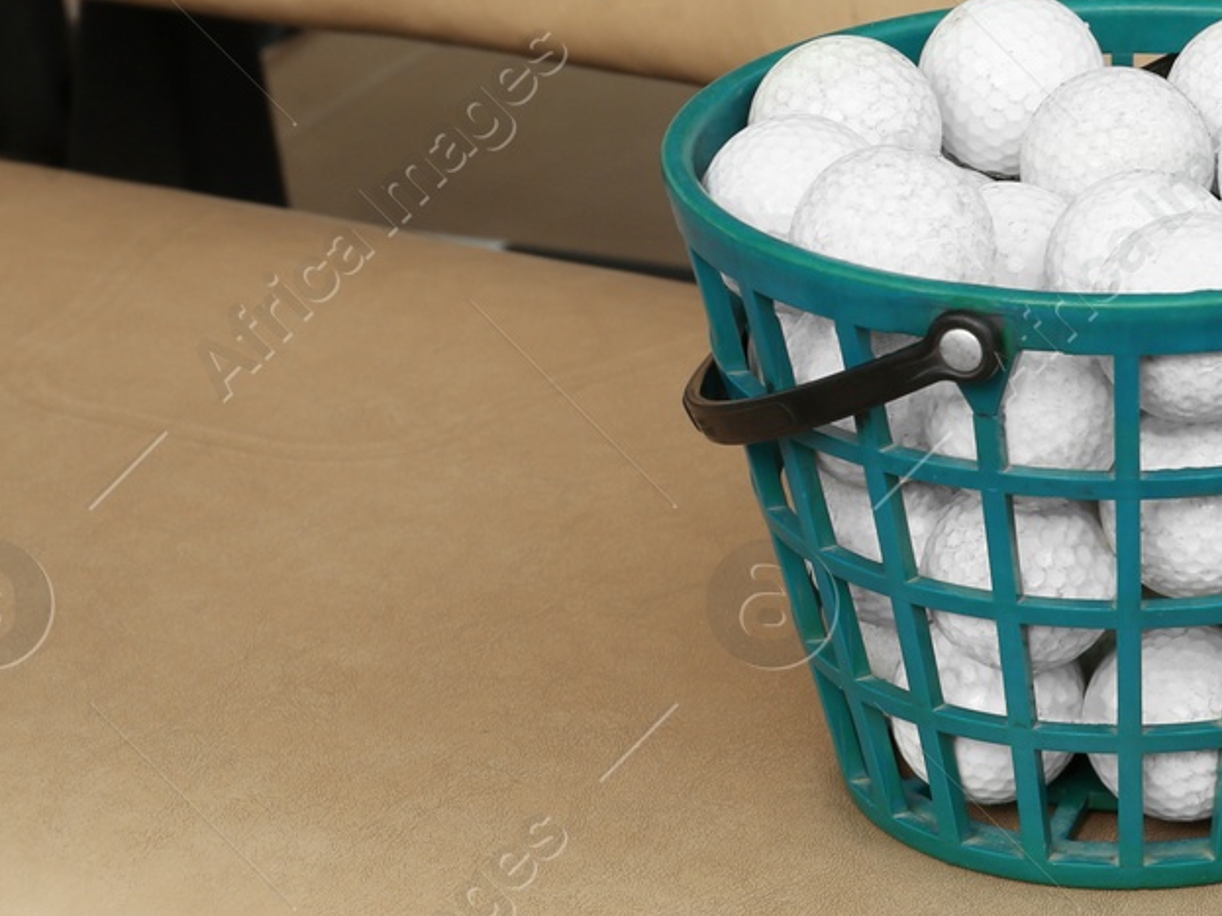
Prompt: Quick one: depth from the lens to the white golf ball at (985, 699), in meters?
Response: 0.993 meters

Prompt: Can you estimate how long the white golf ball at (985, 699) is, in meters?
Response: 0.049 meters

